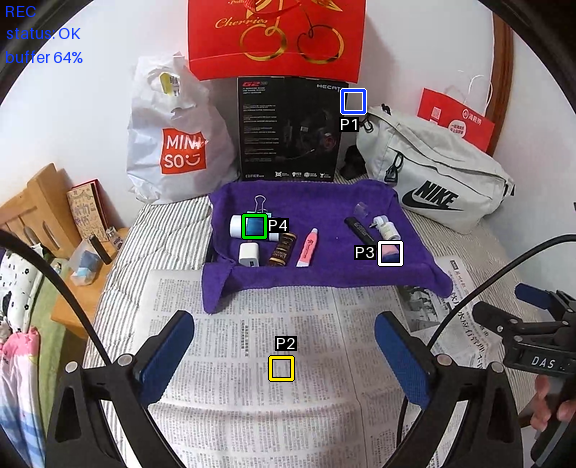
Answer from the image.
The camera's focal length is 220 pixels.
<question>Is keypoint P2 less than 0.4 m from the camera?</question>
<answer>yes</answer>
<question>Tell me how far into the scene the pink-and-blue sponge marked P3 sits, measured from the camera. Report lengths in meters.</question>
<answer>0.311 m</answer>
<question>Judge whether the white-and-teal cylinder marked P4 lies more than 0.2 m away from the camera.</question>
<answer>yes</answer>
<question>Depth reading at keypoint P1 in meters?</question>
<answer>0.428 m</answer>
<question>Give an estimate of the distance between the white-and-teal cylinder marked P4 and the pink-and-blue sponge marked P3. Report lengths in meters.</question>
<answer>0.210 m</answer>
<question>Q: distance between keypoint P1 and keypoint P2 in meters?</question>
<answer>0.558 m</answer>
